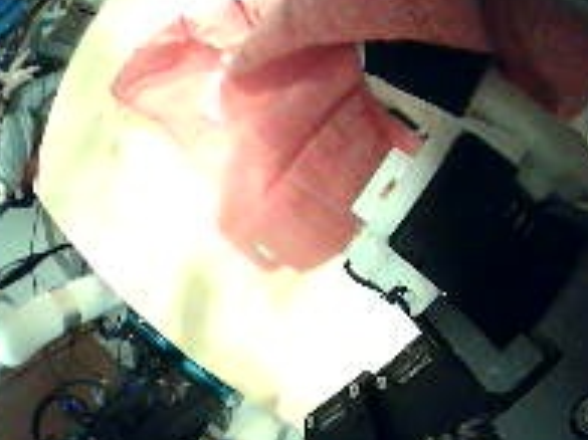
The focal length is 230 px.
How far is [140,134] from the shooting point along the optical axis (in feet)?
1.06

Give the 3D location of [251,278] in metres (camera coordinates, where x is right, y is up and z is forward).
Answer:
(-0.059, -0.081, 0.306)

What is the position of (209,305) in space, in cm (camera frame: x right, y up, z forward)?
(-13.3, -13.2, 32.5)

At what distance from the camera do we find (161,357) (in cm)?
42.5

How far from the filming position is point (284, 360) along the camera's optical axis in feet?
1.01

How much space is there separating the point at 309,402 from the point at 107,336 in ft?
1.84

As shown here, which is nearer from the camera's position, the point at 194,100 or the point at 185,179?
the point at 194,100

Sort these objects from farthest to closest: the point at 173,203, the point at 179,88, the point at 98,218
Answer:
the point at 98,218, the point at 173,203, the point at 179,88

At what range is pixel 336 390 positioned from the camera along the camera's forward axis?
0.29 metres

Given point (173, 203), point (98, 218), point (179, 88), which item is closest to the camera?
point (179, 88)

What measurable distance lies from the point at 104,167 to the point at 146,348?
0.43 metres

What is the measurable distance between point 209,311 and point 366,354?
250 mm

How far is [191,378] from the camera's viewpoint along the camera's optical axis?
16.22 inches

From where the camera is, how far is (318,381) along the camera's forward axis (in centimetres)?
29.9

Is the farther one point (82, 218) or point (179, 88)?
point (82, 218)

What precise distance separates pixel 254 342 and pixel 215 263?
0.14 m

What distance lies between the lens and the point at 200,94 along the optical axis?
0.886 ft

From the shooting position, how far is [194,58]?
270 millimetres

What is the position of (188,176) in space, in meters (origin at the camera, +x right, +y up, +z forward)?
(-0.151, 0.067, 0.312)

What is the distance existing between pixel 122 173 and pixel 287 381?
45.6cm

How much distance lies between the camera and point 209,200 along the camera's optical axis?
308 millimetres

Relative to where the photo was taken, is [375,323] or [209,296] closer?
[375,323]

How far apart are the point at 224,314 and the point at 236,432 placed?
0.22 metres
